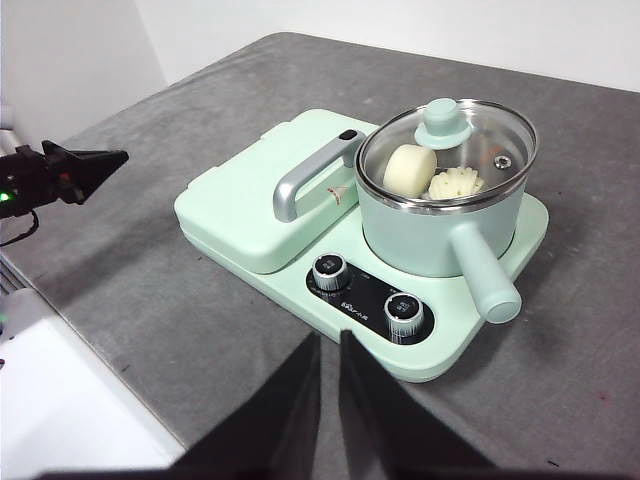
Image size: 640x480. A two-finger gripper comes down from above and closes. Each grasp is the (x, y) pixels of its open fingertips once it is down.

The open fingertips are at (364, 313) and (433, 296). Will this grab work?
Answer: No

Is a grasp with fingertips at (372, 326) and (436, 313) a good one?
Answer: Yes

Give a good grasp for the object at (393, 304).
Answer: [[372, 317], [437, 317]]

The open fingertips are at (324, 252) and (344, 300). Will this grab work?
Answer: Yes

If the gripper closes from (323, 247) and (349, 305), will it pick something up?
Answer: Yes

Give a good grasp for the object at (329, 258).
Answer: [[309, 265], [354, 288]]

